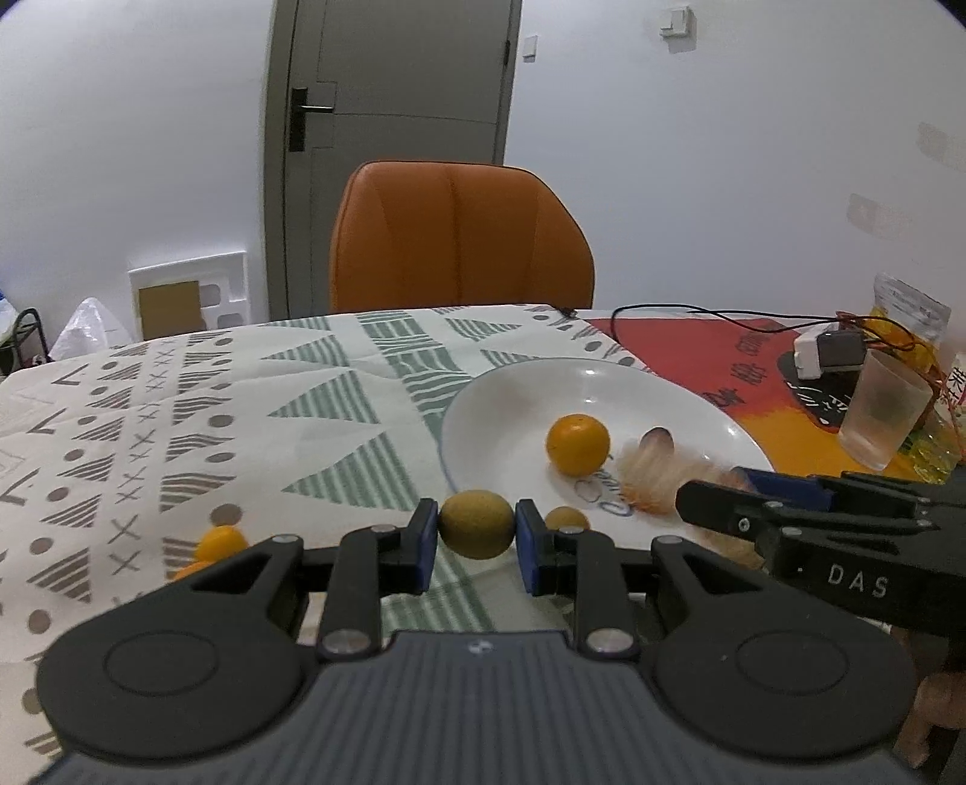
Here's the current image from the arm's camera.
Prompt: Scanning the image like a line of Arabic text, which would you come to first, the orange citrus located at (219,543) or the large orange located at (578,439)?
(a) the orange citrus
(b) the large orange
Response: b

Prompt: With the camera held level facing north, which way from centre lies the orange citrus located at (219,543), west or east?
(a) west
(b) east
Response: a

